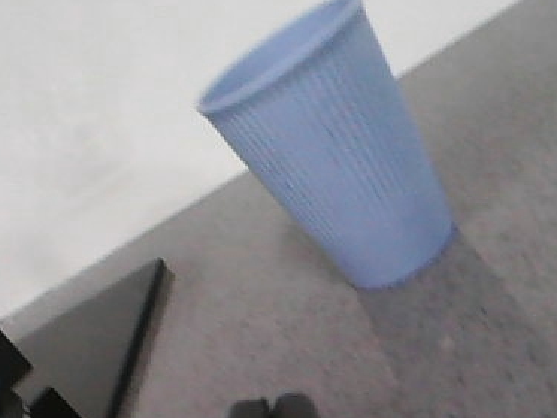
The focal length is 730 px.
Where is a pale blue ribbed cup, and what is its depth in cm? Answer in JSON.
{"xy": [308, 108], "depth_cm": 27.9}
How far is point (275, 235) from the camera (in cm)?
45.4
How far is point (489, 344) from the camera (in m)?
0.259
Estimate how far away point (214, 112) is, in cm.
29.2
